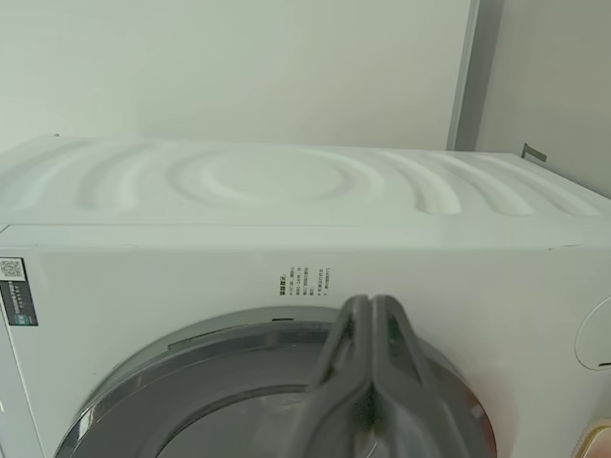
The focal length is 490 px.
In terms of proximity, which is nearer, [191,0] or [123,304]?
[123,304]

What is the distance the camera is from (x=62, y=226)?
1.161 feet

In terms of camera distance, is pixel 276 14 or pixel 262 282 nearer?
pixel 262 282

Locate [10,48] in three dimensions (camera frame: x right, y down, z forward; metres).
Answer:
(-0.457, -0.279, 0.813)

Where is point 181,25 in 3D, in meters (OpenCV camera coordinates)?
(-0.198, -0.328, 0.832)

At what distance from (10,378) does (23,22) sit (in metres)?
0.651

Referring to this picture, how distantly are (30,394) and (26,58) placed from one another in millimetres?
642

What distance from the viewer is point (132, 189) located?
0.429 metres

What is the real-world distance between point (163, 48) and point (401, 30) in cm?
40.4

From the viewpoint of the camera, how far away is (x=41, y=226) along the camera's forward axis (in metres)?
0.353

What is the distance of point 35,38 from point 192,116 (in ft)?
0.841

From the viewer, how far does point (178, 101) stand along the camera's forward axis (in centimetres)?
87.5

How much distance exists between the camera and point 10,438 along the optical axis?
38.5 cm

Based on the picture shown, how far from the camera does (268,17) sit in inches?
33.22

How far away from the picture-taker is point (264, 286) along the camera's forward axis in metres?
0.350

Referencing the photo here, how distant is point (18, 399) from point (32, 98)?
24.56 inches

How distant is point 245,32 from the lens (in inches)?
33.34

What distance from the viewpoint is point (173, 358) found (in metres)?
0.339

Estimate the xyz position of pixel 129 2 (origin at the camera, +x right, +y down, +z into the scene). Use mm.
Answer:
(-272, -351, 808)

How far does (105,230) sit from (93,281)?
37mm
